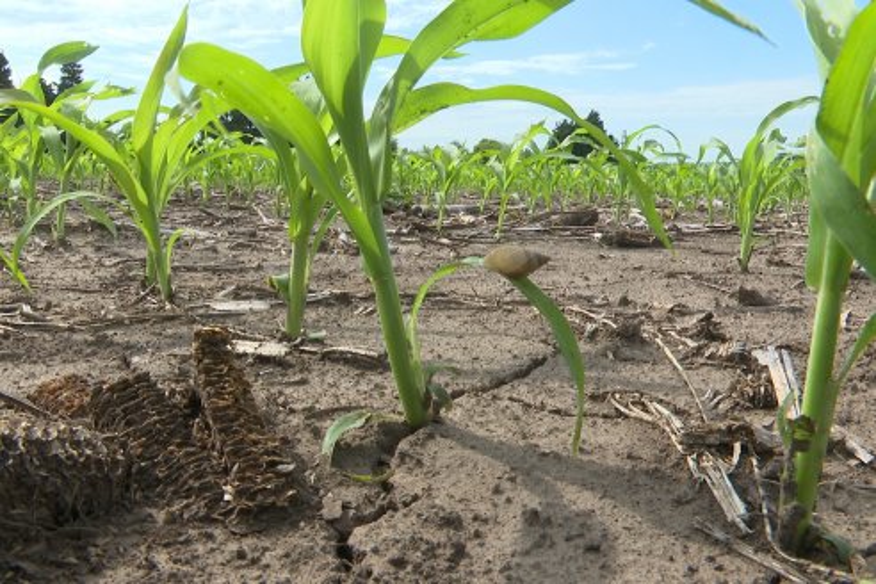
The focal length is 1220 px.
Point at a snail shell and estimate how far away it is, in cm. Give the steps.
Pixel: (513, 260)
Endpoints: (485, 260), (547, 260)
Apparent span = 547 - 485 = 62 px
True span: about 1.9 cm
Depth = focal length * true span / apparent span = 1220 * 1.9 / 62 = 37.4 cm
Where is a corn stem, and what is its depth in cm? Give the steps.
Pixel: (821, 381)
Endpoints: (800, 549), (835, 239)
Apparent span = sqrt((835 - 800)^2 + (549 - 239)^2) = 312 px
True span: about 8.8 cm
Depth = focal length * true span / apparent span = 1220 * 8.8 / 312 = 34.4 cm
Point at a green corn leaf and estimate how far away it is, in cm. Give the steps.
Pixel: (276, 118)
Endpoints: (202, 43), (376, 248)
Apparent span = sqrt((376 - 202)^2 + (248 - 43)^2) = 269 px
True span: about 8.6 cm
Depth = focal length * true span / apparent span = 1220 * 8.6 / 269 = 39.0 cm
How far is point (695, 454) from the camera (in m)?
0.413
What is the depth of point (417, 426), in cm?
44.5
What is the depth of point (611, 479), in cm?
40.8
